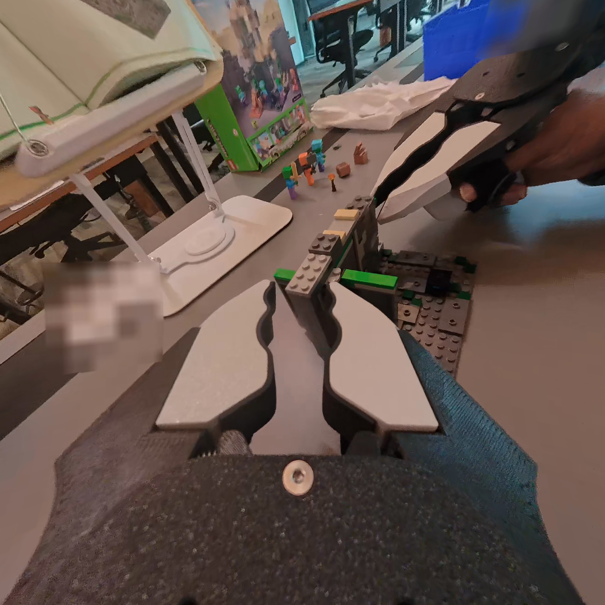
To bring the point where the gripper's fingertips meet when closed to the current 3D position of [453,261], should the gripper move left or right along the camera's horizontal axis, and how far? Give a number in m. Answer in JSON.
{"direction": "right", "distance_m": 0.137}

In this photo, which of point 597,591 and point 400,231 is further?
point 400,231

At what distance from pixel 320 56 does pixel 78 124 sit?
382.8 centimetres

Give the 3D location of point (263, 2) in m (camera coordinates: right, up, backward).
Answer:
(-0.063, 0.489, -0.413)

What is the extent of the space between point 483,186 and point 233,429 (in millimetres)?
214

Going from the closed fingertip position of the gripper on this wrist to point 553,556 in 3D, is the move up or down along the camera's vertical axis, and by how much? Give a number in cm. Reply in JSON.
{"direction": "down", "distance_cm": 5.3}

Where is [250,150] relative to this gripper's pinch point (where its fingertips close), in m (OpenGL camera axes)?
(-0.093, 0.269, -0.320)

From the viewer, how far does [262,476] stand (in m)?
0.049

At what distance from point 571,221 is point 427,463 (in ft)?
0.954

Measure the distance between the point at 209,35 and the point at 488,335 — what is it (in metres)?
0.440

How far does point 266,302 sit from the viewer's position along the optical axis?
109 mm

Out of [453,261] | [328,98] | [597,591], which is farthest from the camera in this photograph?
[328,98]

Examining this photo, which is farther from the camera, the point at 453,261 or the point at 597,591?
the point at 453,261

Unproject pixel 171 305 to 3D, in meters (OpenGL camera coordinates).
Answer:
(-0.155, -0.004, -0.301)

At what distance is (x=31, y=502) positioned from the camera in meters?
0.199

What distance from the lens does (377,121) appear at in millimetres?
444

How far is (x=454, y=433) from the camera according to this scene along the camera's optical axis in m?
0.061

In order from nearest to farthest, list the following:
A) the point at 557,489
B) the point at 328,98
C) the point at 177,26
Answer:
the point at 557,489
the point at 177,26
the point at 328,98

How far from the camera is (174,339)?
0.270m

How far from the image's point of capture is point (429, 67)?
50.0cm

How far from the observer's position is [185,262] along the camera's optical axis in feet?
1.140

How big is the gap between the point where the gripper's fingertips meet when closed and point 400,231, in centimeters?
18.7

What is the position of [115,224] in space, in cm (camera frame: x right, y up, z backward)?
(-20.5, 8.6, -27.9)

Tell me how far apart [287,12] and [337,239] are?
6904 mm

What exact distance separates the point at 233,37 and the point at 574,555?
635mm

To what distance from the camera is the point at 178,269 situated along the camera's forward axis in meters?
0.348

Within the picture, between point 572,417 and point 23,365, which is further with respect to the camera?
point 23,365
